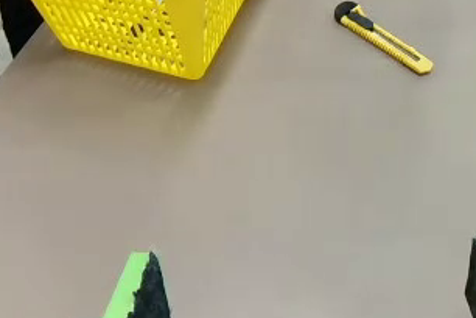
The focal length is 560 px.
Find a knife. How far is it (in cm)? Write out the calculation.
Position in the image: (385, 39)
Opposite edges: (338, 6), (428, 74)
Span in the image = √((428 − 338)² + (74 − 6)²) = 113 px
True span ≈ 14.1 cm
Distance from the camera = focal length × true span ÷ span in the image = 560 × 14.1 ÷ 113 = 69.9 cm
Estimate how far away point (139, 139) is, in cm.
57.7
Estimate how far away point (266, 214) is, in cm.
52.9
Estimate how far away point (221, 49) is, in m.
0.660
